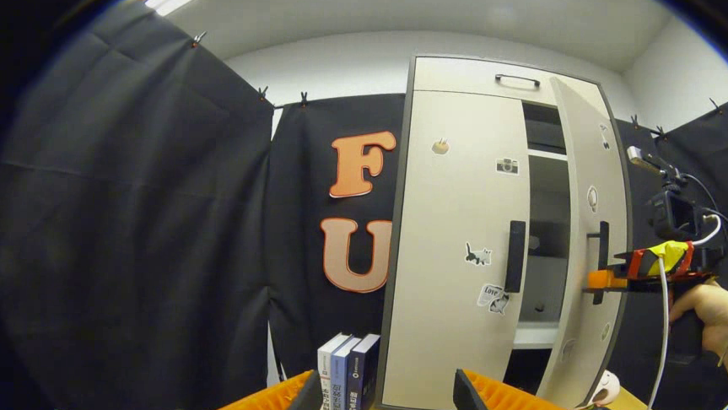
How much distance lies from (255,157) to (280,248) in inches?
18.79

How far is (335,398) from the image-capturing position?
1.689 feet

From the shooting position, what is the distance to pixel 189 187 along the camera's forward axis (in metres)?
0.78

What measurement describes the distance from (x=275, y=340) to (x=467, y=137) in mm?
1204

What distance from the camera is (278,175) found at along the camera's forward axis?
47.33 inches

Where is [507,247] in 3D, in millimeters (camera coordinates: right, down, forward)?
(278, 87, 466)

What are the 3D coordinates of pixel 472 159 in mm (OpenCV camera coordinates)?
(221, -112, 522)

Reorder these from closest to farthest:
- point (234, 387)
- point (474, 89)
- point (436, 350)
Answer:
1. point (436, 350)
2. point (474, 89)
3. point (234, 387)

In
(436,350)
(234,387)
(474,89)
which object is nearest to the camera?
(436,350)

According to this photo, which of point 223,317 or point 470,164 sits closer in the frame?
point 470,164

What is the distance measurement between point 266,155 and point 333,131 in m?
0.34

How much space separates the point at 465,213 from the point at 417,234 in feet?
0.35

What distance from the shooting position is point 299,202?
3.836 ft

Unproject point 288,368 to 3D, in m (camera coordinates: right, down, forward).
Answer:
(-0.387, 0.865, 1.037)

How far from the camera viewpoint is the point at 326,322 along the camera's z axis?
1.04 metres

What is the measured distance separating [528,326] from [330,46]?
1935 mm

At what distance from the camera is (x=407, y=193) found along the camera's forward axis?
534mm

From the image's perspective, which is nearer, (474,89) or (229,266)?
(474,89)

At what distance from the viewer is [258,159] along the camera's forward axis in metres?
1.16

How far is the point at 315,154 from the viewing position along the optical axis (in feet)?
3.88

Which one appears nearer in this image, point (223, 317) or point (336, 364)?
point (336, 364)

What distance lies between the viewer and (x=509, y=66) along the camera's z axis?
55.9 cm

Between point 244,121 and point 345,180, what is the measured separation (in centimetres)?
55.0
